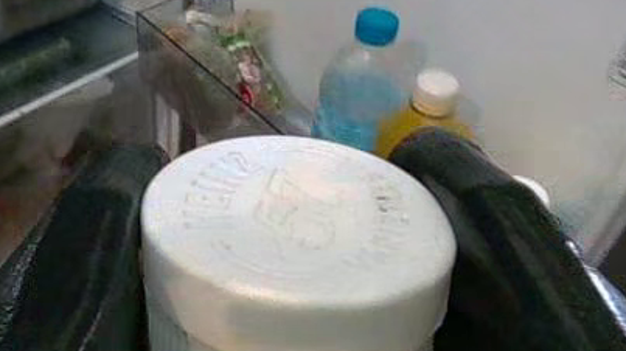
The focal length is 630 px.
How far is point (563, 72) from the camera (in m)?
0.425
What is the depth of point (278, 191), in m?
0.078
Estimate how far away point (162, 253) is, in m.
0.067
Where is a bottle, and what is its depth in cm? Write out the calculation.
Location: (358, 90)
Edge pixels: (328, 66), (400, 87)
Apparent size = sqrt((400 - 328)^2 + (87 - 66)^2) = 75 px
True size: about 5.4 cm
Depth = focal length * true size / apparent size = 630 * 5.4 / 75 = 45.4 cm
